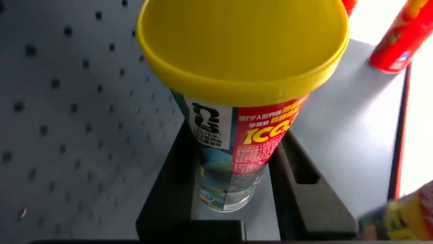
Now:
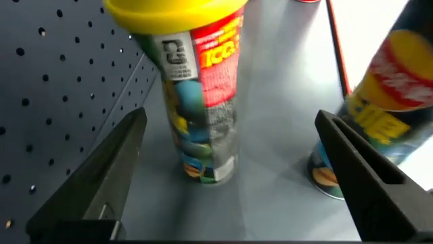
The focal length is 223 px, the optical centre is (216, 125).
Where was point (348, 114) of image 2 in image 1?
[382, 223]
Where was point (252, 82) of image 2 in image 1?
[300, 137]
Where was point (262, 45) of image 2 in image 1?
[322, 103]
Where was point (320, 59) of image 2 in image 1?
[377, 137]
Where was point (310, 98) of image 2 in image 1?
[354, 174]
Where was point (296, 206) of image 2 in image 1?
out of view
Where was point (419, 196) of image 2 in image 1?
on the gripper
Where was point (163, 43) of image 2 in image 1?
moved
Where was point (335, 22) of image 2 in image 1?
[407, 100]
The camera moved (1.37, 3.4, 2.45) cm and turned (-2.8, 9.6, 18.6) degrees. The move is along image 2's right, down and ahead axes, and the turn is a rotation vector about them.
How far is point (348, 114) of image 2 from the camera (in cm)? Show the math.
Same point in image 1: (382, 223)
Lens distortion: small
With the camera's turn undone = (382, 223) rotated by (2.8, -9.6, -18.6) degrees = (346, 156)
Disparity in y = 156 - 114 = 42 px
Pixels from centre = 156 - 125 = 31 px
Depth = (focal length × move down - pixels from centre × move ahead) / disparity = (223 × 3.4 - 31 × 2.45) / 42 = (758.2 - 75.95) / 42 = 682.25 / 42 = 16.2 cm
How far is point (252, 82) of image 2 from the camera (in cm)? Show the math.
Same point in image 1: (300, 137)
Lens distortion: small
With the camera's turn undone = (300, 137) rotated by (2.8, -9.6, -18.6) degrees = (258, 106)
Disparity in y = 106 - 82 = 24 px
Pixels from centre = 106 - 125 = -19 px
Depth = (focal length × move down - pixels from centre × move ahead) / disparity = (223 × 3.4 - (-19) × 2.45) / 24 = (758.2 - (-46.55)) / 24 = 804.75 / 24 = 33.5 cm
